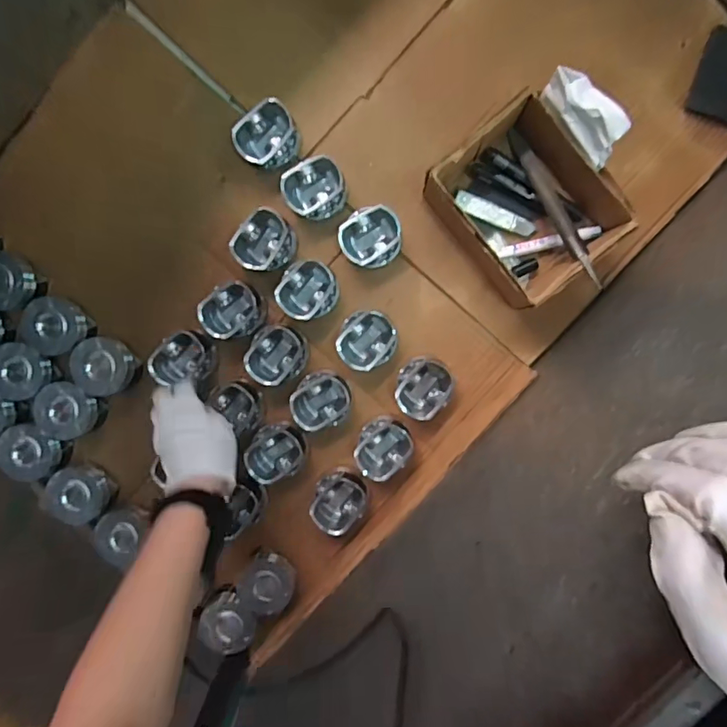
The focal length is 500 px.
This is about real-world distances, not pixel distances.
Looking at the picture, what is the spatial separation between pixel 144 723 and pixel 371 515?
1.330 feet

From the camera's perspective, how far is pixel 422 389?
66.4cm

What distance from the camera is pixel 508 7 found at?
1.975 feet

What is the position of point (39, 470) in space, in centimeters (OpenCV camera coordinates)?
(-42.6, 14.1, 66.2)

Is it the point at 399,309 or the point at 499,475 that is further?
the point at 399,309

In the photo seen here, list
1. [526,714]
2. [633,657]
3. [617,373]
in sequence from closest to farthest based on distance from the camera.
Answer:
[633,657] < [526,714] < [617,373]

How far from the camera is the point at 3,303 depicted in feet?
2.117

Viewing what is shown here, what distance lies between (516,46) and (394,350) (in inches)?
15.66

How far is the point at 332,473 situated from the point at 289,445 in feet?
0.236

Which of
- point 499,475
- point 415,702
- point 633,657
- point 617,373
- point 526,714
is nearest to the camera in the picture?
point 633,657

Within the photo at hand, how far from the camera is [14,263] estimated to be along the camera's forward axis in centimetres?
64.3

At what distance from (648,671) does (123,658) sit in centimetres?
31.2

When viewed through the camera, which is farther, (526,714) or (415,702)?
(415,702)

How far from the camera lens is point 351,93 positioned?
648mm

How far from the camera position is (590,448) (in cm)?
40.7

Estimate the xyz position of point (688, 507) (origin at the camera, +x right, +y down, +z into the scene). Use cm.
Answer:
(13.7, 6.0, 21.2)

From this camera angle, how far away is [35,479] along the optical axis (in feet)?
2.186

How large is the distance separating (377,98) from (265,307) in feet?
0.998

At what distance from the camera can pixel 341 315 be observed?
677mm

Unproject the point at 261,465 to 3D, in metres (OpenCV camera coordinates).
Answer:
(-0.138, 0.138, 0.683)

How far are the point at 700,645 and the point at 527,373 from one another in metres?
0.451

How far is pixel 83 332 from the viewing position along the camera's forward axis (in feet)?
2.166

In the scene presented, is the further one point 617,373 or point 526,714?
point 617,373
